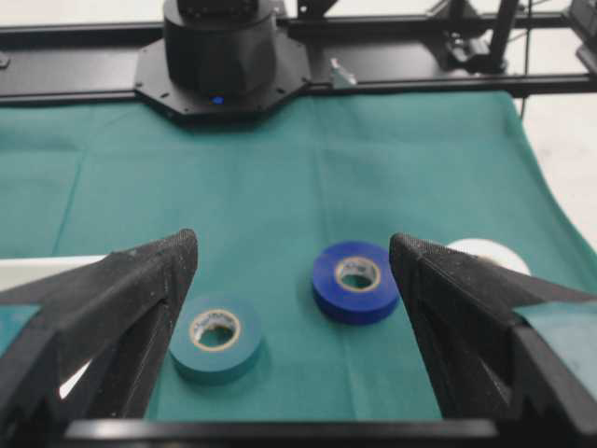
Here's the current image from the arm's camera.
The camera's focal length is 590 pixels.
The blue roll @ (x=354, y=301) sits 47.2 cm from the camera.
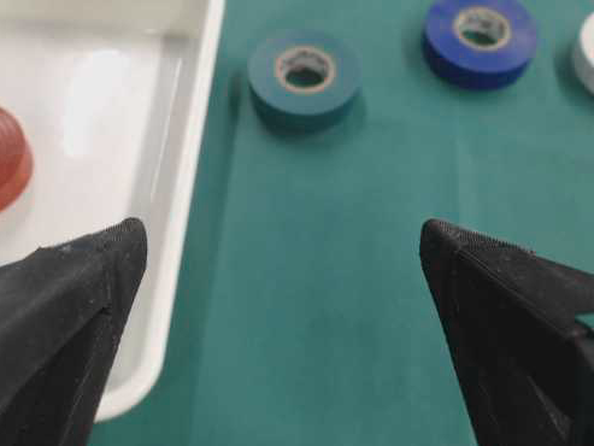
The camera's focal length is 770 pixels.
The blue roll @ (x=478, y=35) sits 51.6 cm from the camera.
